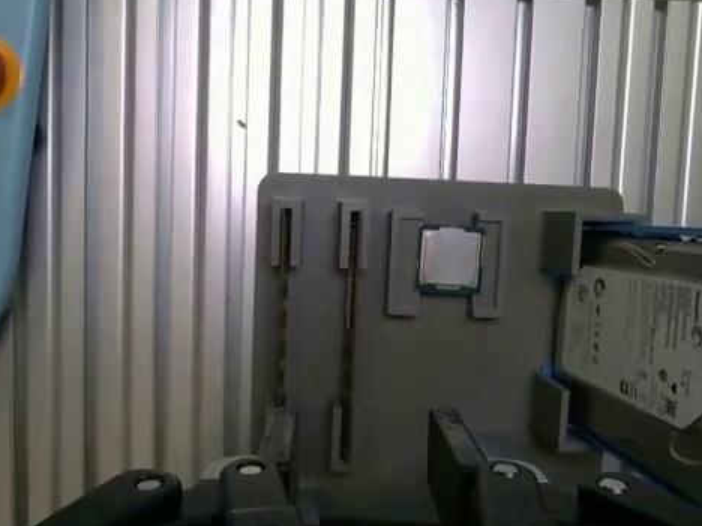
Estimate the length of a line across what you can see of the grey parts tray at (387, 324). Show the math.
True size ≈ 17.0 cm
Edges: (256, 327), (554, 337)
Apparent size = √((554 - 256)² + (337 - 327)²) = 298 px
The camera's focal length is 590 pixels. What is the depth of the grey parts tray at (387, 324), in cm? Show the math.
Distance = focal length · true size / apparent size = 590 · 17.0 / 298 = 33.7 cm
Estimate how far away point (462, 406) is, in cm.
33.9
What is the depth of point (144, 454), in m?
0.340
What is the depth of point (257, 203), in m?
0.327
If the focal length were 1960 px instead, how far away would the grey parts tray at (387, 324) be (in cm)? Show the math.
Distance = focal length · true size / apparent size = 1960 · 17.0 / 298 = 111.8 cm
